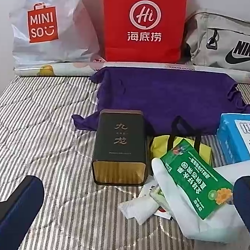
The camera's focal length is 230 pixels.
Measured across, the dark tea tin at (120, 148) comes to 8.2 cm.
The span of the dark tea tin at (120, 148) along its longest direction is 13.0 cm.
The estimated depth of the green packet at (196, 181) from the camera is 28.1 cm.
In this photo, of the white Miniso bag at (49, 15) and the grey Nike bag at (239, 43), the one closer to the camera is the white Miniso bag.
